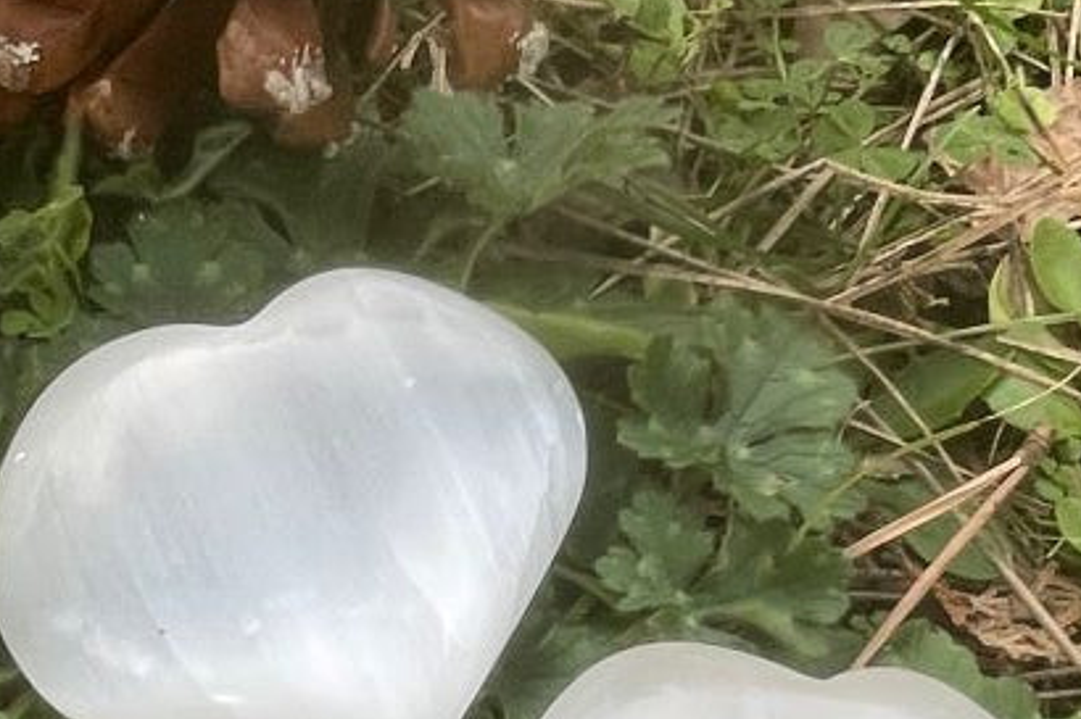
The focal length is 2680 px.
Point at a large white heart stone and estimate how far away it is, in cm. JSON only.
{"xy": [288, 525], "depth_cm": 27.1}
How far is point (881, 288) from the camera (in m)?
0.312
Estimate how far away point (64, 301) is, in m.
0.292
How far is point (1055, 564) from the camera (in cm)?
30.2
